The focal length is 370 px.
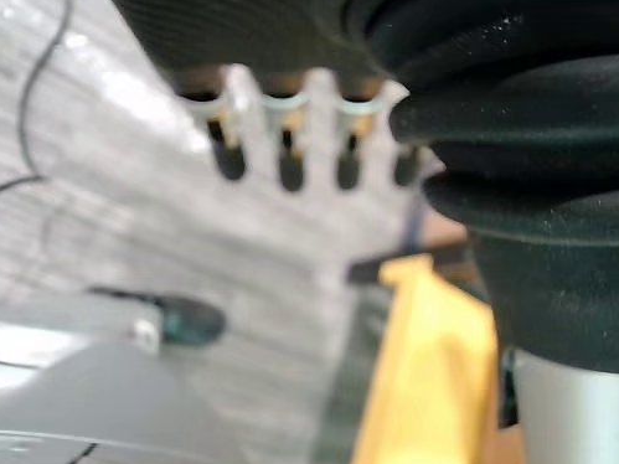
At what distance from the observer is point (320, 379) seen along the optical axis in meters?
0.577

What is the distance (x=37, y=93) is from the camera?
47.2 cm

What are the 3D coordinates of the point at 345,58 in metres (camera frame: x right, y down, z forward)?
(0.009, -0.042, 0.094)

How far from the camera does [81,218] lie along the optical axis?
0.465 meters

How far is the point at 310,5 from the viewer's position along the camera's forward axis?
2.80 inches

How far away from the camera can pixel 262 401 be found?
525mm

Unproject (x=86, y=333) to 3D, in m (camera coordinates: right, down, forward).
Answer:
(-0.135, 0.061, 0.222)

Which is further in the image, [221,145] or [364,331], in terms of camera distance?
[364,331]

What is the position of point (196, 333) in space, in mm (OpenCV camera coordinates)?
(-152, 137, 498)

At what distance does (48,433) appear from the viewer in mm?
90

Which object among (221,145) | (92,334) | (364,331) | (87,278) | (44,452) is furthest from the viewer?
(364,331)

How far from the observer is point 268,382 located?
21.09 inches

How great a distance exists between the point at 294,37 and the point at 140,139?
0.493 metres

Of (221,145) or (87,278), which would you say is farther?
(87,278)

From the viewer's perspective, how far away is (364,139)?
0.142 metres

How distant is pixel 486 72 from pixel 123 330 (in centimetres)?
26.3

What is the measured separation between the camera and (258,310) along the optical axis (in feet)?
1.797

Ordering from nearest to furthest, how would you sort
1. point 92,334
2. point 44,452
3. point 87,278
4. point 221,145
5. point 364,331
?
point 44,452
point 221,145
point 92,334
point 87,278
point 364,331

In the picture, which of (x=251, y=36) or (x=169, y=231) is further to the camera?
(x=169, y=231)

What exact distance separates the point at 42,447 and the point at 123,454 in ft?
0.059

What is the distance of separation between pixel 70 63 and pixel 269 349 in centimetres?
46.3

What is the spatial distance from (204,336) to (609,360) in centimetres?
50.1

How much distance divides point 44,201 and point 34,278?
9.3cm
